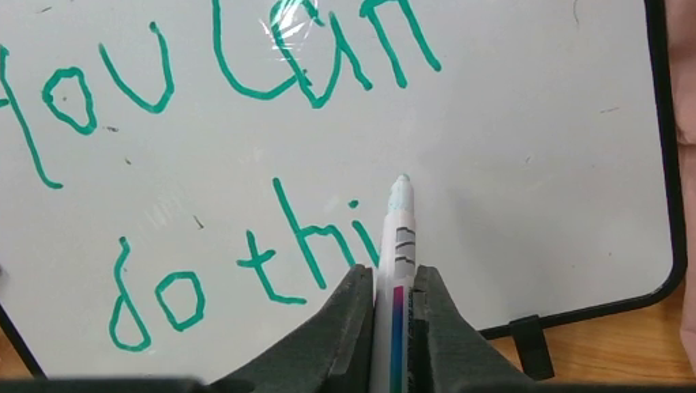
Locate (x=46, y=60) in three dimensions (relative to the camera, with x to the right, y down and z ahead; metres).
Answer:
(-0.110, -0.050, 0.230)

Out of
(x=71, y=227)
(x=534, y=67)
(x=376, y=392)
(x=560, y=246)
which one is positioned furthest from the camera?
(x=71, y=227)

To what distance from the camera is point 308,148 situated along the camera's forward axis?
22.9 cm

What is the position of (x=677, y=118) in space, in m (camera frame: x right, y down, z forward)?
(0.125, -0.030, 0.208)

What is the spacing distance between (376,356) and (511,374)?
36 millimetres

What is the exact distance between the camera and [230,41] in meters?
0.22

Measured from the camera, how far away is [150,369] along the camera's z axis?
281 millimetres

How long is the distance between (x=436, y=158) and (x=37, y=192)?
16.2 centimetres

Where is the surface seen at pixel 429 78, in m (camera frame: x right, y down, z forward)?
(0.030, -0.043, 0.212)

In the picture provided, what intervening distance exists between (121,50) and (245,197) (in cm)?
7.0

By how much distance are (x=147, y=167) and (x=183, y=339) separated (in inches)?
3.20

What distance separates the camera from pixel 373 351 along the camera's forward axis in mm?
111

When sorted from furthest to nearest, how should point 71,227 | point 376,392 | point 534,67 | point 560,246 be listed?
point 71,227, point 560,246, point 534,67, point 376,392

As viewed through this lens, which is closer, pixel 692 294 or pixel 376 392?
pixel 376 392

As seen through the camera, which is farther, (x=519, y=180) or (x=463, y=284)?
(x=463, y=284)

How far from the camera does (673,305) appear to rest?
257mm

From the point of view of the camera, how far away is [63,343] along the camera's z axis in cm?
28.2

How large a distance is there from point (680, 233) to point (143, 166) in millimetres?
216

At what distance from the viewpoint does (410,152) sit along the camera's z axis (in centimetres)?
22.4

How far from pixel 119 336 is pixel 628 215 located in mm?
227

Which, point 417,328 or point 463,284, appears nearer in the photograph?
point 417,328

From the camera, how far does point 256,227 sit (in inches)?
9.67

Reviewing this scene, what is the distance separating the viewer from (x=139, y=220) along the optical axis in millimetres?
252
